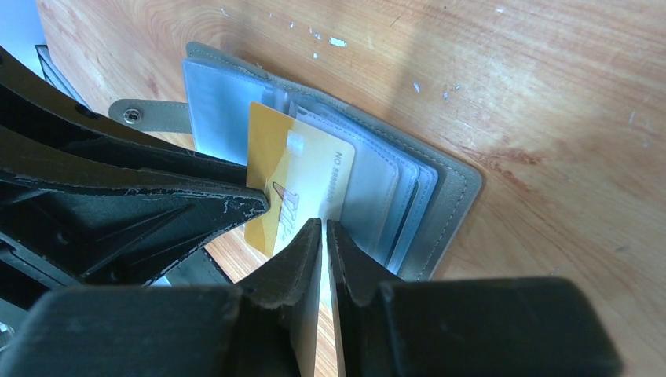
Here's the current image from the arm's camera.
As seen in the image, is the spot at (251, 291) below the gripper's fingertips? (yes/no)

Yes.

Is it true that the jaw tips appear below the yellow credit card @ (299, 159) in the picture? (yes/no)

Yes.

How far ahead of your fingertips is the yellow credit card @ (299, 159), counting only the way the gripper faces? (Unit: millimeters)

20

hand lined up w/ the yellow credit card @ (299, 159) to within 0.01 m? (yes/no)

No.

